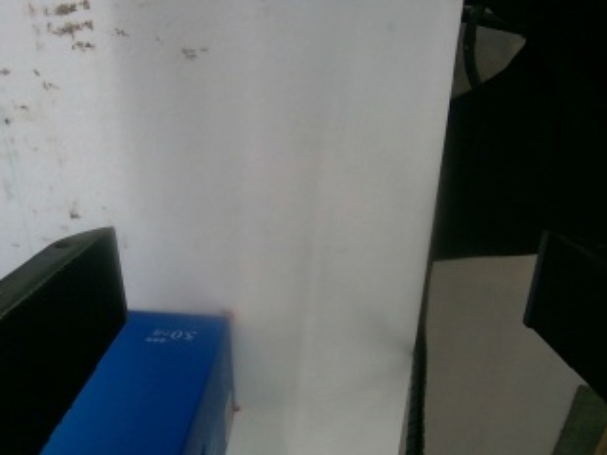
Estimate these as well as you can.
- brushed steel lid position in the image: no brushed steel lid in this image
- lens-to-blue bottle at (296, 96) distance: can't see any blue bottle
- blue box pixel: (145, 389)
